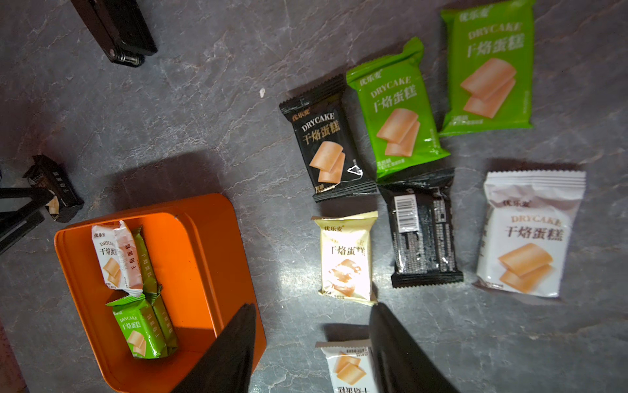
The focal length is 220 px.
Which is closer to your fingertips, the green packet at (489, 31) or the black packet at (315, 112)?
The black packet
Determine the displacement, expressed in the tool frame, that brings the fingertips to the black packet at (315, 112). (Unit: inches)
Right by 0.1in, up by 2.5in, forward by 4.6in
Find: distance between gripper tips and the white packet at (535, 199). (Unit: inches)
6.5in
